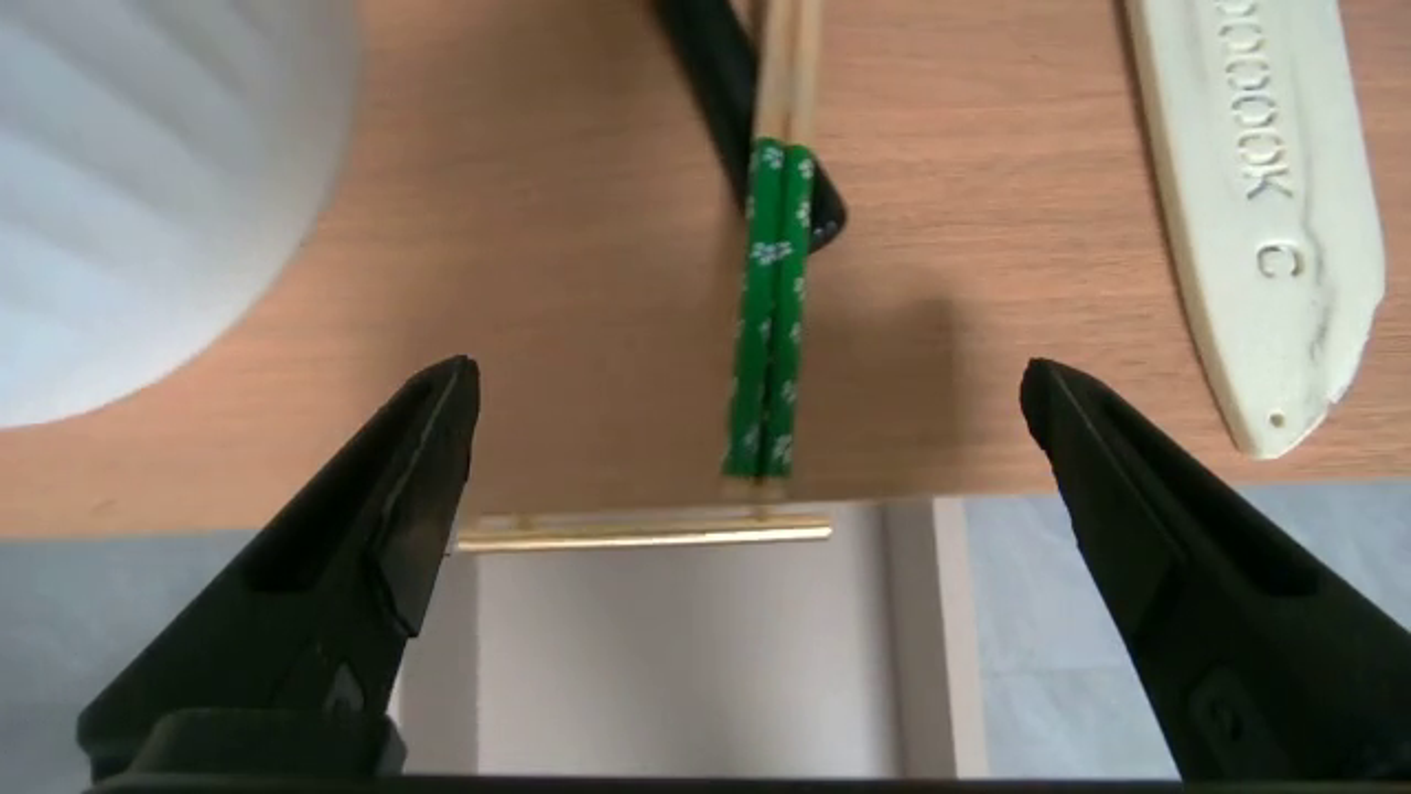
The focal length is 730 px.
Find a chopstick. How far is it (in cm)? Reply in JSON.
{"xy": [781, 157], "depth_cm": 18.0}
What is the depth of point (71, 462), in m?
0.173
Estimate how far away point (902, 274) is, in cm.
18.5
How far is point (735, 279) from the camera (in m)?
0.186
